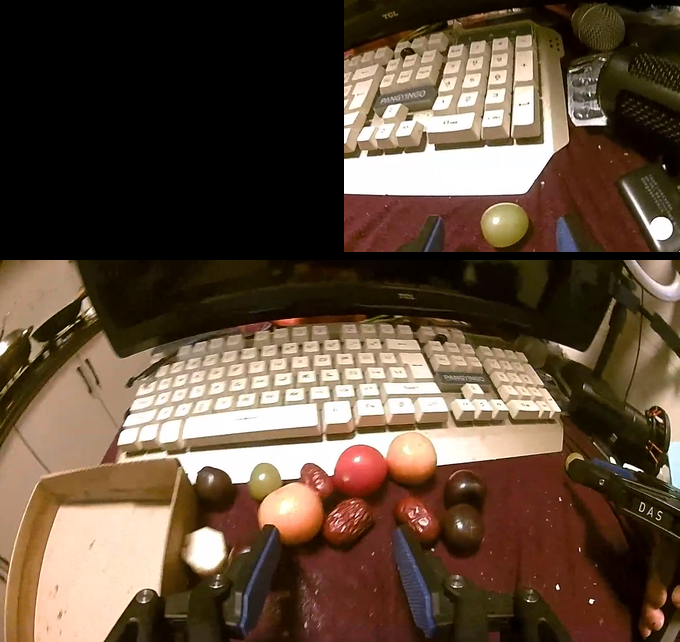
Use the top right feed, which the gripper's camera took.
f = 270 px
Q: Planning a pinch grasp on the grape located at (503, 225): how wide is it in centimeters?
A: From the image, the width of the grape located at (503, 225) is estimated at 2.4 centimeters.
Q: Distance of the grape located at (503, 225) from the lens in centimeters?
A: Looking through the camera, the grape located at (503, 225) is about 12.2 centimeters away.
